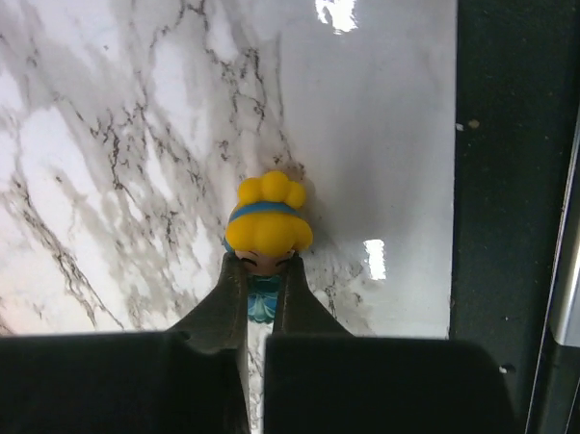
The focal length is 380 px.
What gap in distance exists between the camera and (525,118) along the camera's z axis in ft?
0.366

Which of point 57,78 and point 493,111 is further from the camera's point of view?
point 57,78

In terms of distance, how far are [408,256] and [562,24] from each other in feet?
0.269

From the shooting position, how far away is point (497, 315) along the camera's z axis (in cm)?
14.7

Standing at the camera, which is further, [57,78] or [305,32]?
[57,78]

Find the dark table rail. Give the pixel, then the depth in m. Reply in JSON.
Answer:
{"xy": [514, 176], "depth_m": 0.121}

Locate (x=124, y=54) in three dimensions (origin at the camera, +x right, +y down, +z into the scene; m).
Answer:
(-0.060, -0.059, 0.134)

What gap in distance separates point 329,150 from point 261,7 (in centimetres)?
4.9

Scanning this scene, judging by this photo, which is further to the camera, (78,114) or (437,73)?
(78,114)

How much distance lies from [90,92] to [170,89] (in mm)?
38

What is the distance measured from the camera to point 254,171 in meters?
0.142

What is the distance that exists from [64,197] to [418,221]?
0.543 ft

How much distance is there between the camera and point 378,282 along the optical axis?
15.1 cm

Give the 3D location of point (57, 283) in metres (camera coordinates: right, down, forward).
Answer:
(-0.142, 0.041, 0.227)

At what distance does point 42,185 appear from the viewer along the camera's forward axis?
18.5 cm

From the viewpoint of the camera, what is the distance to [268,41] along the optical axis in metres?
0.117

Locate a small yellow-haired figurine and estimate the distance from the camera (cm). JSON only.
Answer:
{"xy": [269, 227], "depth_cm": 12.0}

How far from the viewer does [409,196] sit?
0.129 metres

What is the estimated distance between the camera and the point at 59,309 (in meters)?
0.242
